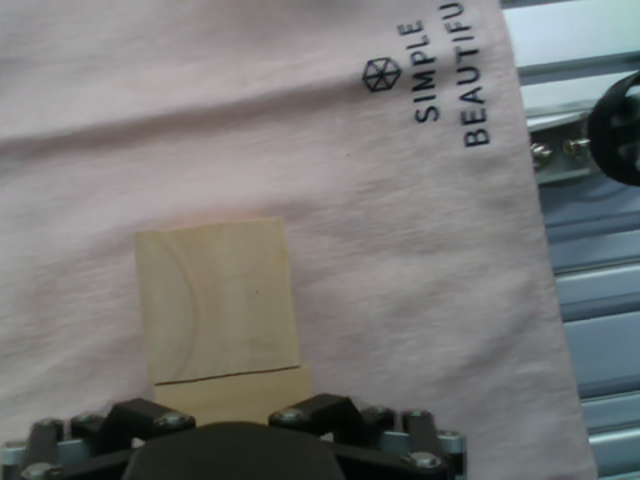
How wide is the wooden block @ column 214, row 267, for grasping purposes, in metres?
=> 0.058 m
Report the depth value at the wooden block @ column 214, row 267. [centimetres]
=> 23.5 cm
